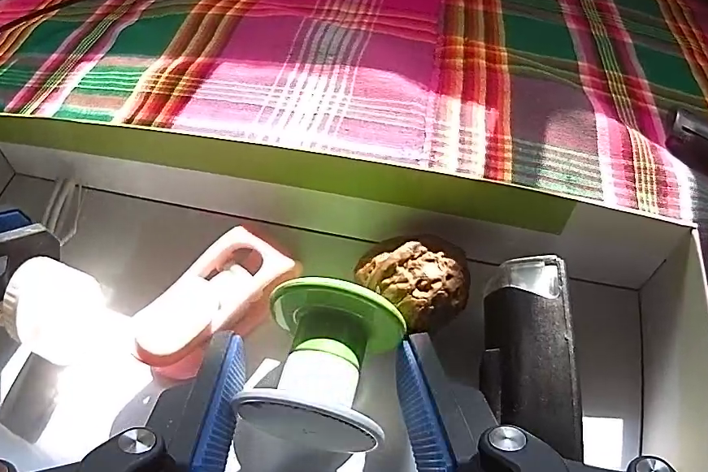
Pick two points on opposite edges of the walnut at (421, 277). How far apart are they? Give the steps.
True size ≈ 2.6 cm
Edges: (383, 242), (459, 312)
Apparent size = √((459 - 383)² + (312 - 242)²) = 103 px
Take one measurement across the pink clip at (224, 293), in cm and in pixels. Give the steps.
True size ≈ 4.3 cm
Edges: (148, 363), (275, 248)
Apparent size = √((275 - 148)² + (363 - 248)²) = 171 px
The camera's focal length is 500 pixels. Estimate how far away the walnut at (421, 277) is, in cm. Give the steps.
Depth = focal length × true size / apparent size = 500 × 2.6 / 103 = 12.6 cm
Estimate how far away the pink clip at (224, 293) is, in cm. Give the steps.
Depth = focal length × true size / apparent size = 500 × 4.3 / 171 = 12.6 cm
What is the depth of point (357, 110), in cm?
18.8
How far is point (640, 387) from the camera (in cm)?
11.4
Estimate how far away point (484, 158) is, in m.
0.17
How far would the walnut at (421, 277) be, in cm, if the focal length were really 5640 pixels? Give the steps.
Depth = focal length × true size / apparent size = 5640 × 2.6 / 103 = 142.4 cm
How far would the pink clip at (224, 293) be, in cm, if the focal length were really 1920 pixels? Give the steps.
Depth = focal length × true size / apparent size = 1920 × 4.3 / 171 = 48.3 cm
